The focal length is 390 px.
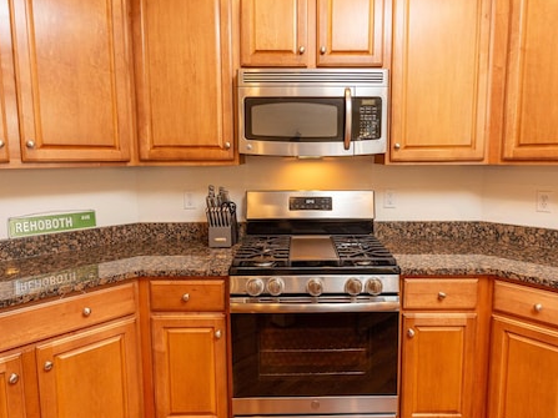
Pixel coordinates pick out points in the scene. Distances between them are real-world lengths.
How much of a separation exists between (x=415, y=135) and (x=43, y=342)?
181 centimetres

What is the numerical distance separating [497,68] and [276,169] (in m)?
1.24

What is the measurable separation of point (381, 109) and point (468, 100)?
44 cm

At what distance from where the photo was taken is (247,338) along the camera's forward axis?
171 centimetres

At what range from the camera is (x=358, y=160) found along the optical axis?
2.22 metres

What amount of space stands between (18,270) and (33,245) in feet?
0.87

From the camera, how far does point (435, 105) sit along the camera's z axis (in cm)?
186

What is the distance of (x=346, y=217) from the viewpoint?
7.23 feet

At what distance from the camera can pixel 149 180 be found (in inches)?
91.5

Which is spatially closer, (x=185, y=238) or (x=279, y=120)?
(x=279, y=120)

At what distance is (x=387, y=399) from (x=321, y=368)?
0.33 meters

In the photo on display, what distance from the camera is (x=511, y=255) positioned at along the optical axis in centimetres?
183

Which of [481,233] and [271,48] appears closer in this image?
[271,48]

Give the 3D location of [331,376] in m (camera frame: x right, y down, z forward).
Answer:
(0.24, 0.74, 1.73)

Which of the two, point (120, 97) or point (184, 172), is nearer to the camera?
point (120, 97)

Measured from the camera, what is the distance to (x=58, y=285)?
154 cm

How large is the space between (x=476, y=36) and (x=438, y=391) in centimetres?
167

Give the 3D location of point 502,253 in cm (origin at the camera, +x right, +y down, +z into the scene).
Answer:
(110, 22, 186)

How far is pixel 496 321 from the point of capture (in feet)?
5.47

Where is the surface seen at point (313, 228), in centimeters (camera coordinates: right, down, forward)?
(20, 11, 222)

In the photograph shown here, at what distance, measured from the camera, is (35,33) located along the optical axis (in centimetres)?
162
